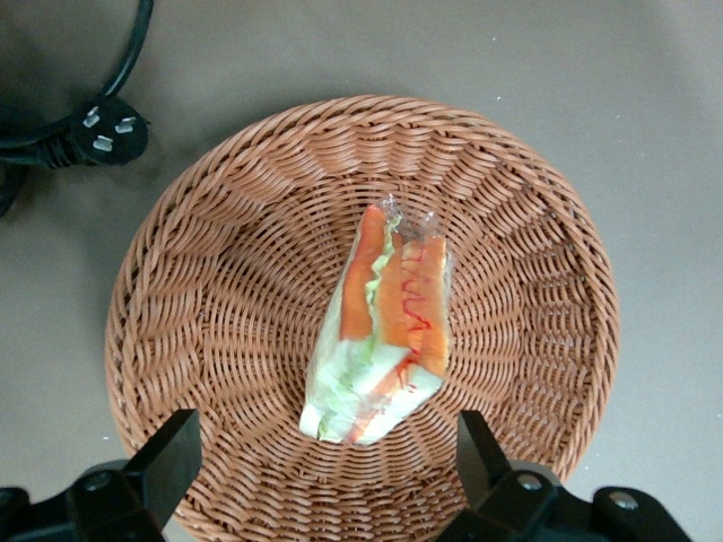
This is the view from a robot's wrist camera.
Find the sandwich and give the pixel. Answer in JSON.
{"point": [381, 326]}

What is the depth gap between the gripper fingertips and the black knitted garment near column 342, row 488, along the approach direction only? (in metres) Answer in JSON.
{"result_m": null}

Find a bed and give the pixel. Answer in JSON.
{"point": null}

